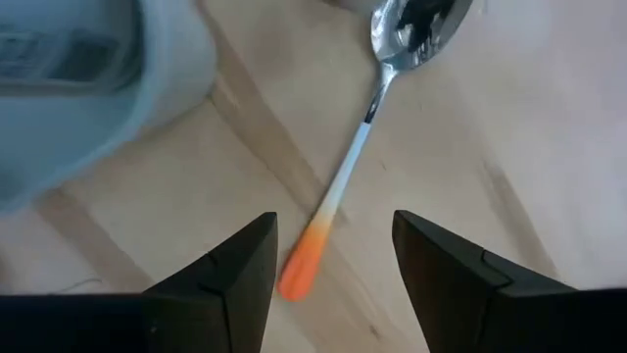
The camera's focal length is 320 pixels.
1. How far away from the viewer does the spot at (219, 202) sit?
15.0 cm
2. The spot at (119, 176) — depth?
14.5 cm
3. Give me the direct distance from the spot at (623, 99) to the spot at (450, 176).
8.5 cm
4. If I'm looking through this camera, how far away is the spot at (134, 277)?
15.8 cm
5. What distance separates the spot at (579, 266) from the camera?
16.6 cm
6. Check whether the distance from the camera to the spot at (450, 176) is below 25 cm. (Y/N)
Y
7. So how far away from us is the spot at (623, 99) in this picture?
14.4 cm
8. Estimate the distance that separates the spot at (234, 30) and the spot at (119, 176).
8.4 cm
